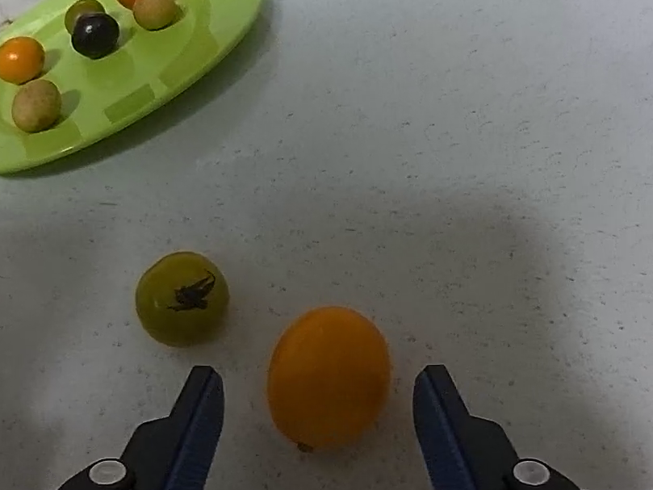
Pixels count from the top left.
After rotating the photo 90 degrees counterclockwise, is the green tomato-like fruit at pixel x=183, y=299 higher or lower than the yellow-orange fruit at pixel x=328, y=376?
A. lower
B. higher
A
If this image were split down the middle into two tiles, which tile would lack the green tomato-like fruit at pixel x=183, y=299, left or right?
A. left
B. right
B
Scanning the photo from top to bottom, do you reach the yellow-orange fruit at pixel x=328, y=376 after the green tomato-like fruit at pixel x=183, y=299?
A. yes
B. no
A
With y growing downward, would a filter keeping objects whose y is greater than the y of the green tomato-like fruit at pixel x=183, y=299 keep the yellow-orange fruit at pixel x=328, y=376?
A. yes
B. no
A
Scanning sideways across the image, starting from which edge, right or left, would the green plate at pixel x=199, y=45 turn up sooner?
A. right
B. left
B
